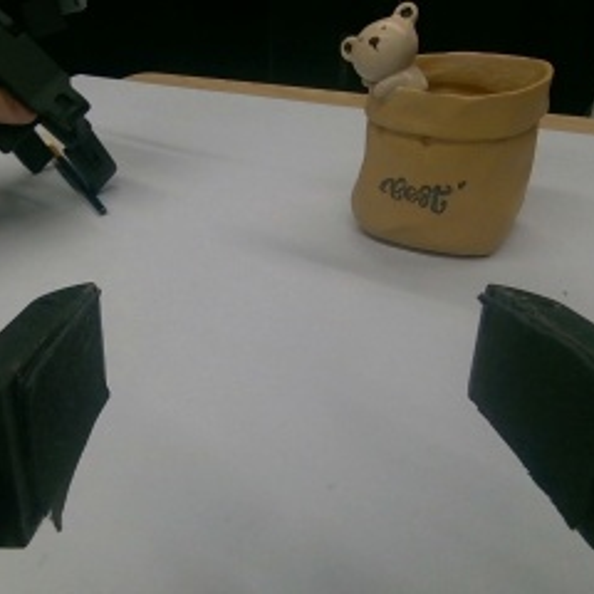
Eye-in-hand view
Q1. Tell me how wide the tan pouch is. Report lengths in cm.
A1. 7.2 centimetres

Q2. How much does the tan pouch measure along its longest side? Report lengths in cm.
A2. 10.1 centimetres

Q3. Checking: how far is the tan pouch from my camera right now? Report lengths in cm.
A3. 22.7 centimetres

